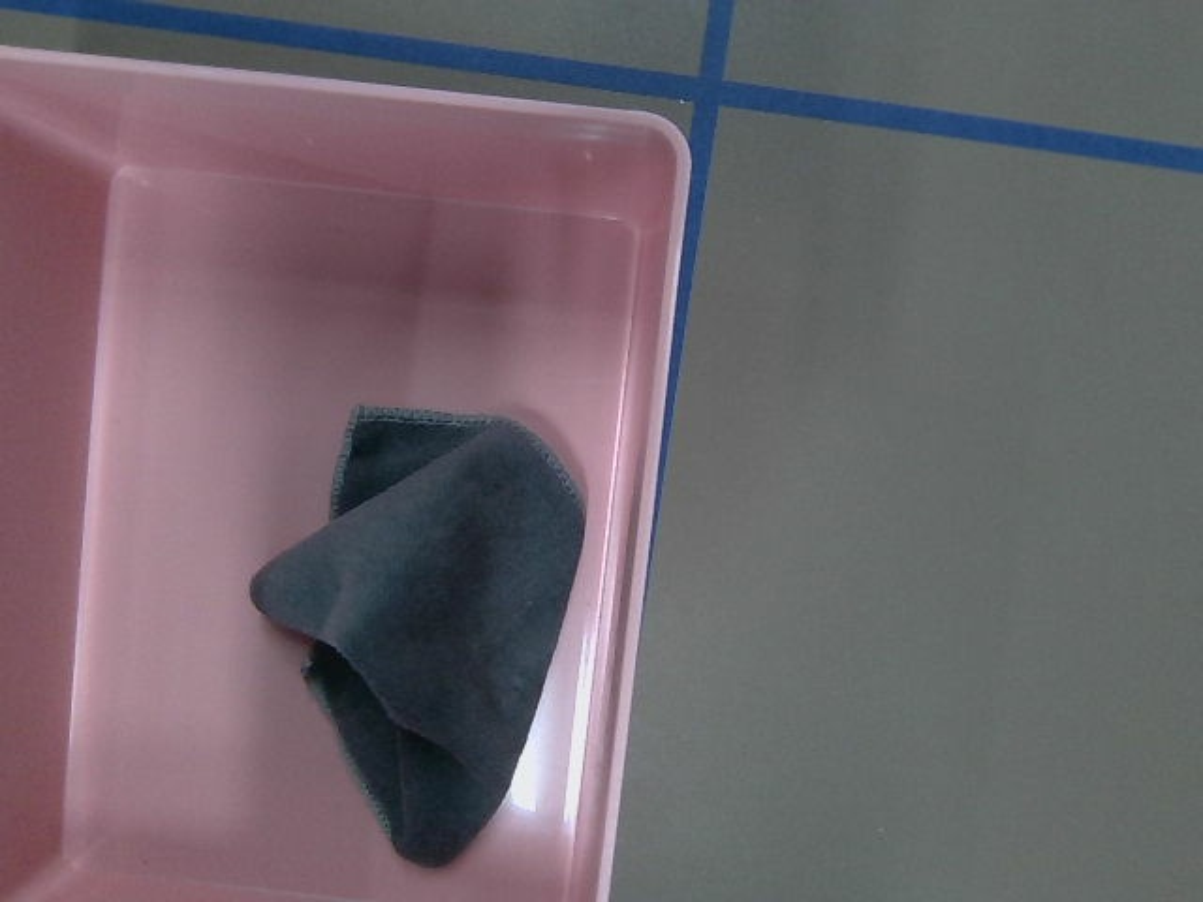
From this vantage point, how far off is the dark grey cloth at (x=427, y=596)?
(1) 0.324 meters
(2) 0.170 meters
1
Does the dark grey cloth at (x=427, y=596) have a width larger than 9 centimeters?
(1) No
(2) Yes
2
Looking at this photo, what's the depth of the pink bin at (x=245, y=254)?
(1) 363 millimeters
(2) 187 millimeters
1
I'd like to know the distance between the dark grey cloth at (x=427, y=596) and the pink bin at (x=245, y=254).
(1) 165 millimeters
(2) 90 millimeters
1
